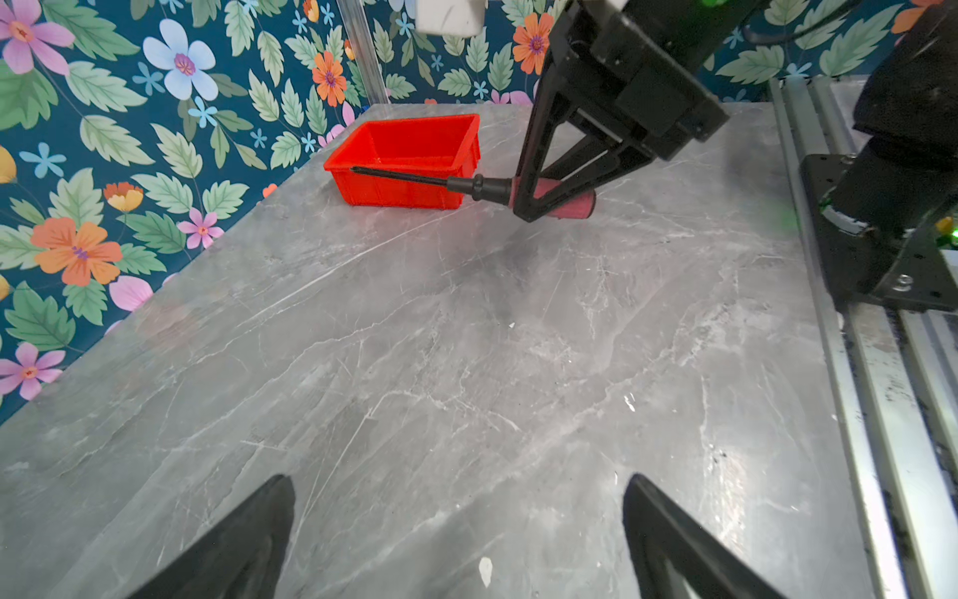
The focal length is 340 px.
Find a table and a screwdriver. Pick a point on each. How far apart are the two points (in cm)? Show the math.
Table: pixel (467, 363), depth ≈ 30.5 cm
Screwdriver: pixel (477, 188), depth ≈ 23.0 cm
Offset across the image ≈ 12.6 cm
Depth offset = 30.5 − 23.0 = 7.5 cm
Total distance = √(offset across the image² + depth offset²) = √(12.6² + 7.5²) = 14.7 cm
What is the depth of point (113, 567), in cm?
24.5
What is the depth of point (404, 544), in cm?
22.6
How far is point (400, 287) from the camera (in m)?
0.378
